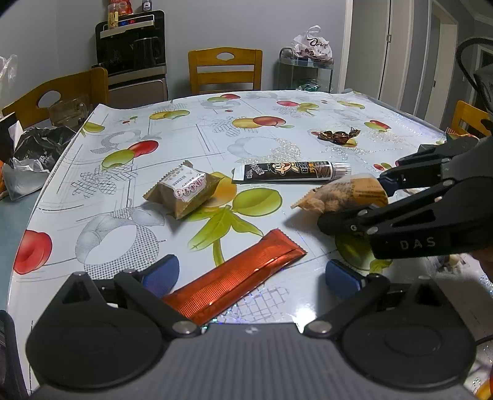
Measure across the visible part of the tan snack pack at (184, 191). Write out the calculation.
Real size ≈ 4.3 cm
Opposite edges: (167, 173), (199, 206)
Apparent size = sqrt((199 - 167)^2 + (206 - 173)^2) = 46 px
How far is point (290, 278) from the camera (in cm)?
15.6
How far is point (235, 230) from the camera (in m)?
0.192
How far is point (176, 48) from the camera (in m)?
1.083
